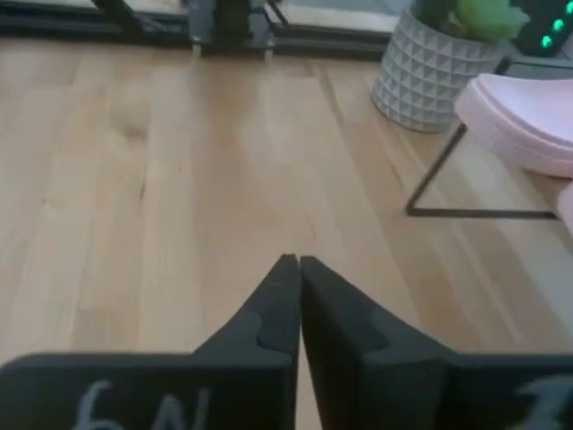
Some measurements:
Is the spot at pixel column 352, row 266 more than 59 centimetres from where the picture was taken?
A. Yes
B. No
B.
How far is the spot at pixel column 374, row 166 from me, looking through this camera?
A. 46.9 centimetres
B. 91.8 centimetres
A.
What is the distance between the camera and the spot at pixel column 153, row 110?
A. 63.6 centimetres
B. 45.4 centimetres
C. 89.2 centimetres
B.
